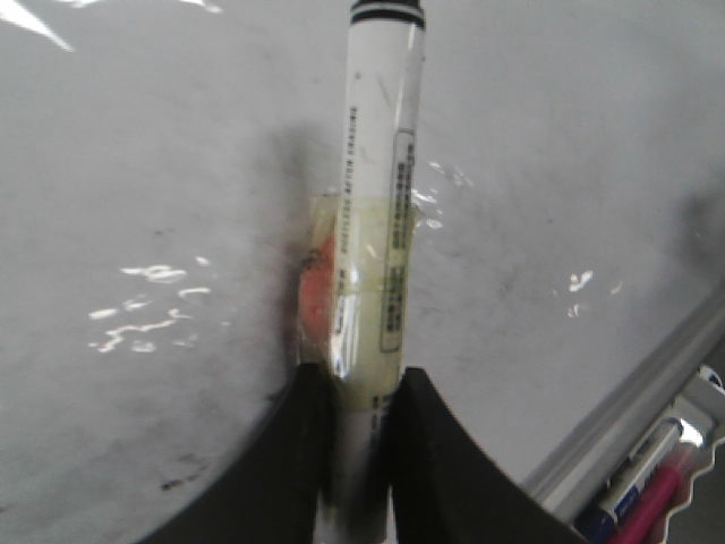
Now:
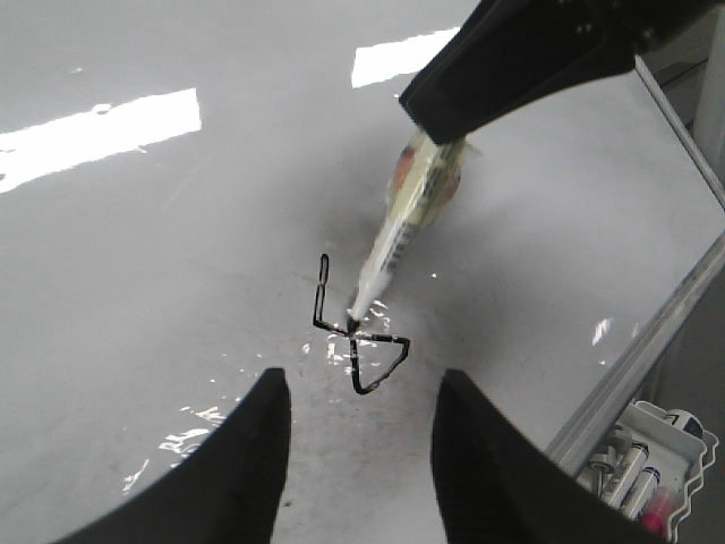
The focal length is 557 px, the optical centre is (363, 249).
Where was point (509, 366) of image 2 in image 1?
[596, 264]
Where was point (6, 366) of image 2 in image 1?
out of view
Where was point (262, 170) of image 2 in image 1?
out of view
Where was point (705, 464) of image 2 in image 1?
[723, 425]
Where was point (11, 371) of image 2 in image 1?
out of view
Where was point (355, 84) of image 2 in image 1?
out of view
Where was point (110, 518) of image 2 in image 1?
on the gripper
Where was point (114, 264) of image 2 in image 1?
out of view
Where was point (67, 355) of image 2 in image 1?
out of view
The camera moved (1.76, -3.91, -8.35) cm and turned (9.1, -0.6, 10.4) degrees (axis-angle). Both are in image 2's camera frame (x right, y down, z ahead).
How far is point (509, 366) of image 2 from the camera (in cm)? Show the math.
Same point in image 1: (596, 264)
Lens distortion: small
Corrected for the turn = (596, 264) rotated by (-9.1, 0.6, -10.4) degrees = (612, 309)
Disparity in x = 612 − 509 = 103 px
Pixels from centre = 612 − 363 = 249 px
Depth = (focal length × move right − pixels from centre × move ahead) ÷ disparity = (557 × 1.76 − 249 × (-8.35)) ÷ 103 = (980.32 − (-2079.15)) ÷ 103 = 3059.47 ÷ 103 = 29.7 cm
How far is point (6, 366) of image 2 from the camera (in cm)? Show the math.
Same point in image 1: out of view, so can't triangulate
Depth ≈ 17.3 cm
